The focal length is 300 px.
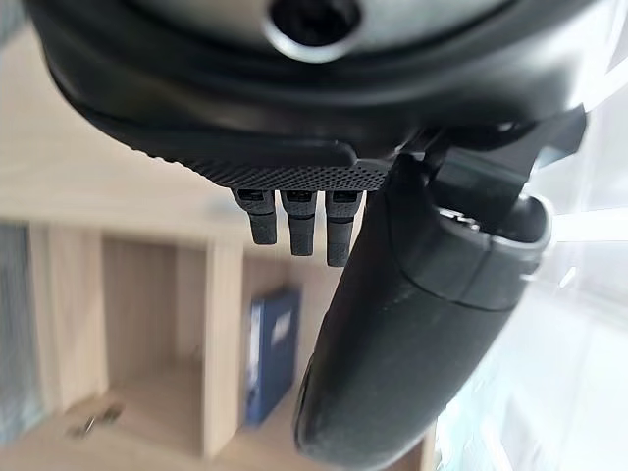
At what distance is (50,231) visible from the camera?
2.065 ft

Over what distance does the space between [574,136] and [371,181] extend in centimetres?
4.5

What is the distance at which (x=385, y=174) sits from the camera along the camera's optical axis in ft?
0.274

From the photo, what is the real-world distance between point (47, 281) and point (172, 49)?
83.0cm

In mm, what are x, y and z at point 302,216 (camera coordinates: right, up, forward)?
(-15, 18, 169)

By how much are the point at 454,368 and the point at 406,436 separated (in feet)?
0.088

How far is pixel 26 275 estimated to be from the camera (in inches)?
24.13

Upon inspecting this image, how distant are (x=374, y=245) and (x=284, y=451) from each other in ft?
1.848

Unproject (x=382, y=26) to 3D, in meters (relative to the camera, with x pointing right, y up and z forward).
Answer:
(0.007, 0.029, 0.040)

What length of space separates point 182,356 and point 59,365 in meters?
0.245

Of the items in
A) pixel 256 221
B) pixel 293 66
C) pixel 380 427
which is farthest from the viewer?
pixel 256 221

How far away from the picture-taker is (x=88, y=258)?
2.247 feet

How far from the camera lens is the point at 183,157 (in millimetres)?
65

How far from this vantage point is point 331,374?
2.97 inches

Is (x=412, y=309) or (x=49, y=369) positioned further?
(x=49, y=369)

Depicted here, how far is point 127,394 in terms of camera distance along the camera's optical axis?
61.8cm

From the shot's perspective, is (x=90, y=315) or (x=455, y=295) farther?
(x=90, y=315)

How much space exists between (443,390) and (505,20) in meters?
0.069

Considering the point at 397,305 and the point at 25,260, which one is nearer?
the point at 397,305

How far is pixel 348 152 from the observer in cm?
6.0

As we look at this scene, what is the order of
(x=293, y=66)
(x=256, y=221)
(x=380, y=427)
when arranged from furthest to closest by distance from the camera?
1. (x=256, y=221)
2. (x=380, y=427)
3. (x=293, y=66)

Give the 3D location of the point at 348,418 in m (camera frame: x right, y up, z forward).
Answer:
(0.005, -0.044, 0.077)

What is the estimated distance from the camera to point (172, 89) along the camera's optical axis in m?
0.048
